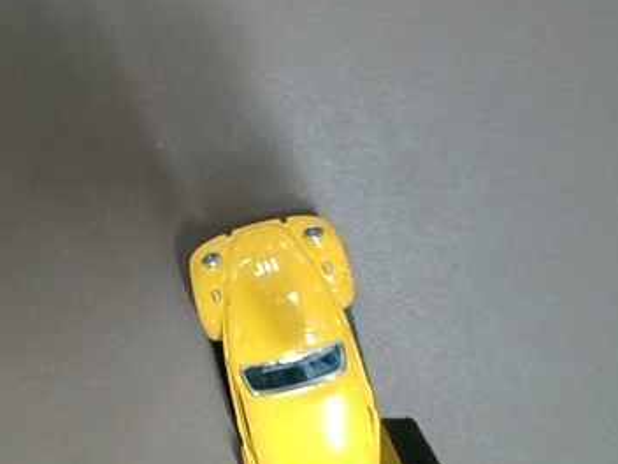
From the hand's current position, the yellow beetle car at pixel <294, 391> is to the right.
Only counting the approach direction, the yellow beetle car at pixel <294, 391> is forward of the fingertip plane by 0.015m.
